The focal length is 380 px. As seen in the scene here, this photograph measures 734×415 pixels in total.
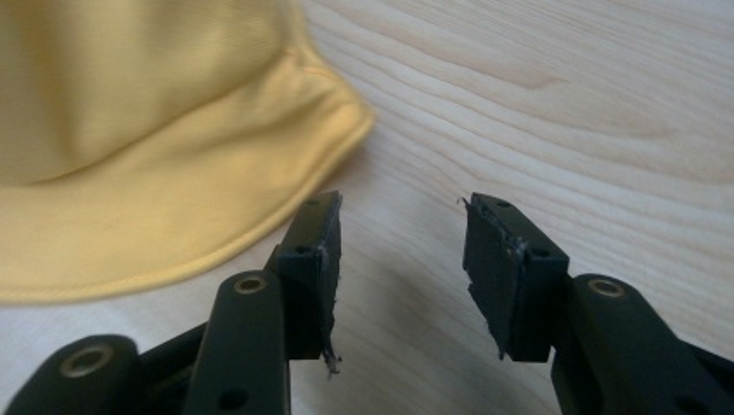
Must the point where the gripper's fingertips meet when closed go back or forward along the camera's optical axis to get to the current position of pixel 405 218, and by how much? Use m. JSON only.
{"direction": "forward", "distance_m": 0.029}

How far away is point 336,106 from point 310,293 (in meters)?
0.069

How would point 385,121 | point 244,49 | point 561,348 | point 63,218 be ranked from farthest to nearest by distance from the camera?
point 385,121
point 63,218
point 244,49
point 561,348

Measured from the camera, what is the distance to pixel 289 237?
79 mm

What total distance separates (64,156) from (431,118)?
129mm

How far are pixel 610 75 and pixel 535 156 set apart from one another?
2.44 inches

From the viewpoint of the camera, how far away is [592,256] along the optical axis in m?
0.136

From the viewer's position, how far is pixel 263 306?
6.4 centimetres

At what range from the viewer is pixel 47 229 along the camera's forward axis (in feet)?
0.405

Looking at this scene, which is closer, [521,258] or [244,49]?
[521,258]

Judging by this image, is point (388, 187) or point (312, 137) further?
point (388, 187)

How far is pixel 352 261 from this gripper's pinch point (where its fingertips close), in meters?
0.029

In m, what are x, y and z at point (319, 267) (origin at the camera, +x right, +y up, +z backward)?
(-0.009, -0.012, -0.073)

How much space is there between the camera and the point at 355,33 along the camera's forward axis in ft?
0.594

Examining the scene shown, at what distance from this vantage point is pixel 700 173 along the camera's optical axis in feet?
0.495

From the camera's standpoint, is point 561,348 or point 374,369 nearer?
point 561,348

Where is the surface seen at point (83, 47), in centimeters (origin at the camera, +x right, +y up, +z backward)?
(-6.9, 3.9, -9.2)

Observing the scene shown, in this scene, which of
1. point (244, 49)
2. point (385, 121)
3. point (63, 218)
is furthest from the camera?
point (385, 121)

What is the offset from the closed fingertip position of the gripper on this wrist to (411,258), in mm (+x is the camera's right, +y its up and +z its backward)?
(7, -12, -23)

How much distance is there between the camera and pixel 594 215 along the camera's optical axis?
0.143 m

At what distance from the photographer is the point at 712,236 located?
140 millimetres

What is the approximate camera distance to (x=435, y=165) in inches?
5.95

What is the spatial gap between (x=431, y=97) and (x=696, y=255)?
0.383ft

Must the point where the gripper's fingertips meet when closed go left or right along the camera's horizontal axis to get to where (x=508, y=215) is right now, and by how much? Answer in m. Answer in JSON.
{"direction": "right", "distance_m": 0.023}

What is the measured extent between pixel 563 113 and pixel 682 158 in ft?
0.165

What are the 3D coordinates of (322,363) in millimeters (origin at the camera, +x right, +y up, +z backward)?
(-14, -50, -120)

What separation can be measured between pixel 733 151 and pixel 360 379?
0.176m
